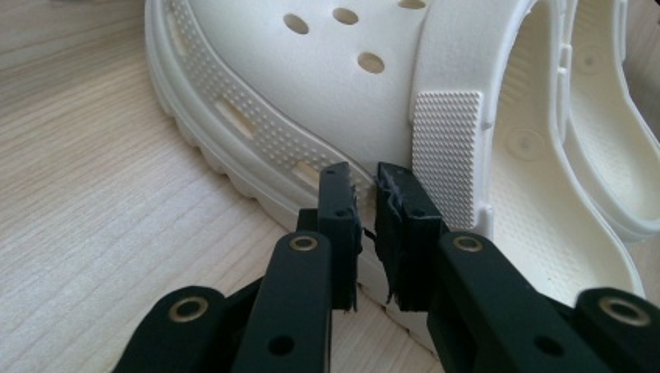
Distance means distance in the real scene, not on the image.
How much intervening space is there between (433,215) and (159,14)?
13.2 cm

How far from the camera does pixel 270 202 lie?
137mm

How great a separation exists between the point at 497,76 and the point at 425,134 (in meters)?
0.022

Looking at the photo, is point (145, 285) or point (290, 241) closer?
point (290, 241)

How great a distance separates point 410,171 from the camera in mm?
98

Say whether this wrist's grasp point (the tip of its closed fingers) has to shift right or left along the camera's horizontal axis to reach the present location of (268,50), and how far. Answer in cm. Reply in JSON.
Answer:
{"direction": "left", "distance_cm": 3.0}

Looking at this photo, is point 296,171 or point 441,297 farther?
point 296,171

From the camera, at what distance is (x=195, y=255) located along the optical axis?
0.134 m

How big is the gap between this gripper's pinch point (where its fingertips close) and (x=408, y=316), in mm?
69

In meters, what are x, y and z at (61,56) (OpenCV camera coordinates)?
(-0.112, -0.055, 0.140)

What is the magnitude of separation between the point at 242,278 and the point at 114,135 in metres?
0.079

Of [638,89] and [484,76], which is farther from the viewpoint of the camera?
[638,89]

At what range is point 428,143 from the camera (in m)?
0.094

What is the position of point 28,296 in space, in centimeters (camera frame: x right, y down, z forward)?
(-10.1, 3.7, 11.2)

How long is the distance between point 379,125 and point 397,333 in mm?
101

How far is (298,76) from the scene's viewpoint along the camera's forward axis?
106 millimetres

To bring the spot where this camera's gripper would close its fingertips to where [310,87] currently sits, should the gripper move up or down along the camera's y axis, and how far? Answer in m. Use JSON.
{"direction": "up", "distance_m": 0.033}

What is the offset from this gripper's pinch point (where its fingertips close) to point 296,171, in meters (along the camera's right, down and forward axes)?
(-0.022, -0.007, 0.006)

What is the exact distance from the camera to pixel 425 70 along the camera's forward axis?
9.3cm

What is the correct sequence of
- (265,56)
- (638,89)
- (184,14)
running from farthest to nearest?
1. (638,89)
2. (184,14)
3. (265,56)

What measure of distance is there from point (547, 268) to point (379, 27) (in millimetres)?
131

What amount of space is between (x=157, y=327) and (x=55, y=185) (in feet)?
0.341

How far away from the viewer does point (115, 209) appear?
12.9 cm

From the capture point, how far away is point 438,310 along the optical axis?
0.251ft

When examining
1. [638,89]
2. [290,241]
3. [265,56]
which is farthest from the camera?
[638,89]

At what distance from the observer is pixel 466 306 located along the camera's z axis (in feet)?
0.200

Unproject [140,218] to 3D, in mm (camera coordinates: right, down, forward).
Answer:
(-74, 12, 131)
